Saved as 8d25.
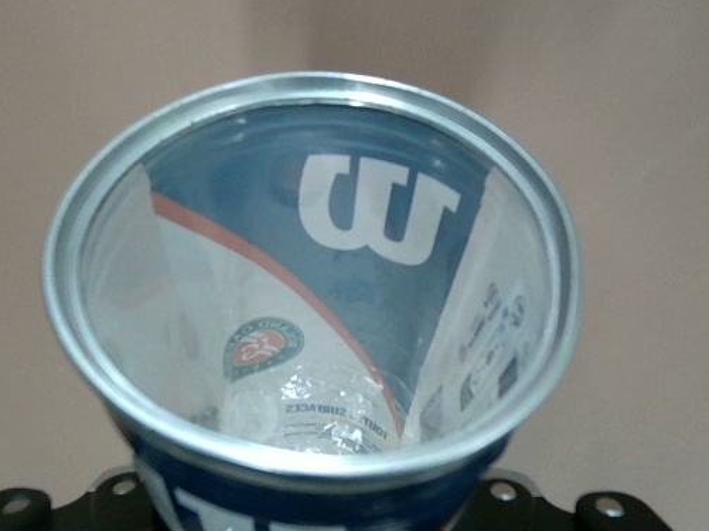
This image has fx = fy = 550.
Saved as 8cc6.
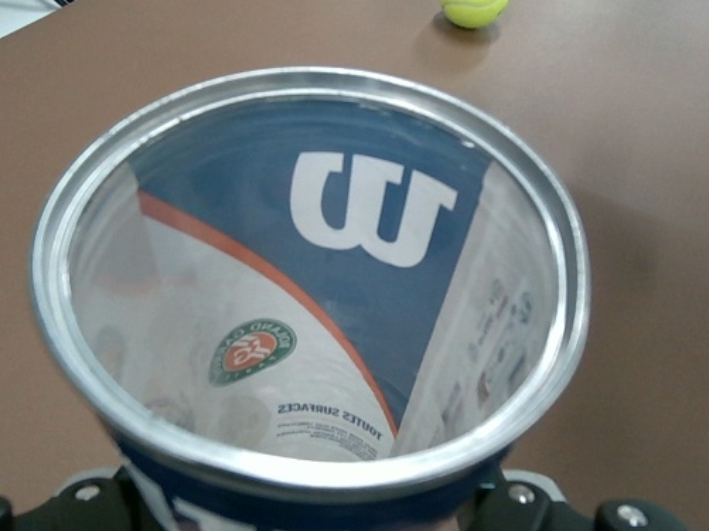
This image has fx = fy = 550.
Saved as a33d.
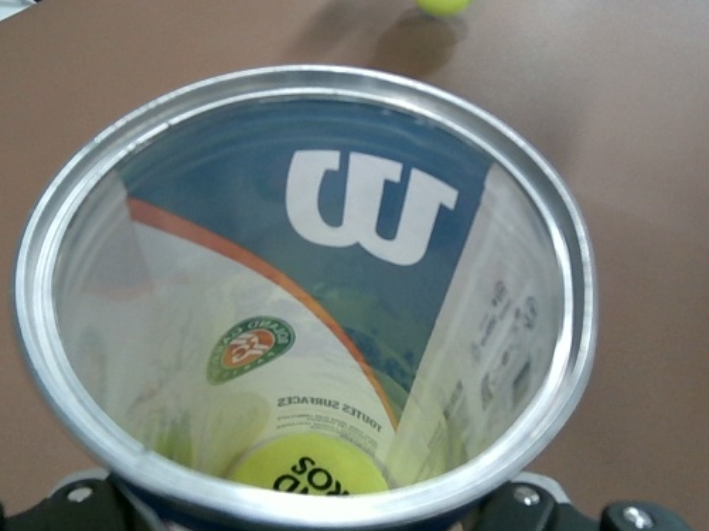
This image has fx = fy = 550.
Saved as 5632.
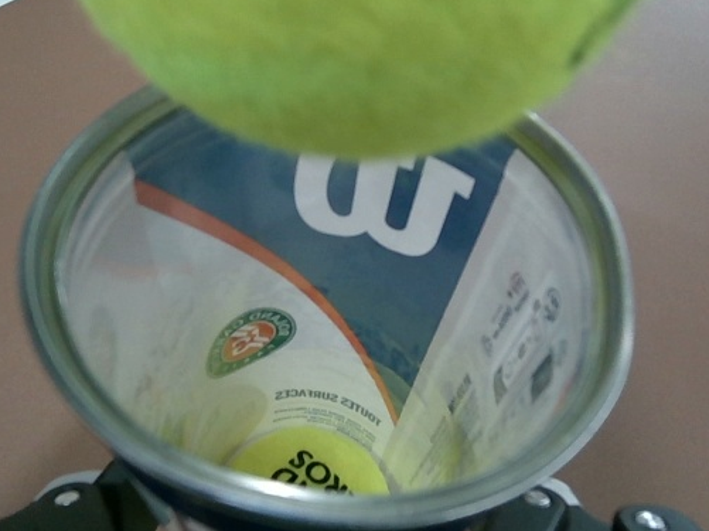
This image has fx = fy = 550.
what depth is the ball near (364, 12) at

6.4 cm

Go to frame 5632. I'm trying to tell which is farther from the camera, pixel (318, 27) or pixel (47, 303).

pixel (47, 303)

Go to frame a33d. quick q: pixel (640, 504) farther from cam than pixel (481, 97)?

no

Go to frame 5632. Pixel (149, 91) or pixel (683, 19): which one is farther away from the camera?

pixel (683, 19)

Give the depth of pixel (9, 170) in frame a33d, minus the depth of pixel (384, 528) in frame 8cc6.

26.1 cm

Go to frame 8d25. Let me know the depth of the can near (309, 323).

17.2 cm

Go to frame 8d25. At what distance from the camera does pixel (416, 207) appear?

14.3 cm

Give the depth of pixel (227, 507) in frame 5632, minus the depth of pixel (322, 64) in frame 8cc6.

-38.6 cm

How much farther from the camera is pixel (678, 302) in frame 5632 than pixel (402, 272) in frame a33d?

16.4 cm

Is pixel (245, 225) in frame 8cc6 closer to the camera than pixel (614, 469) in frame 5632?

yes

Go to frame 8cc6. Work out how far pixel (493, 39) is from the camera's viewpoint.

50.5 cm

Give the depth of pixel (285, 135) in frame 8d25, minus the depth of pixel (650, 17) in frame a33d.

-42.6 cm

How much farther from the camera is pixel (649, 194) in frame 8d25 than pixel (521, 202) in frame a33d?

10.6 cm

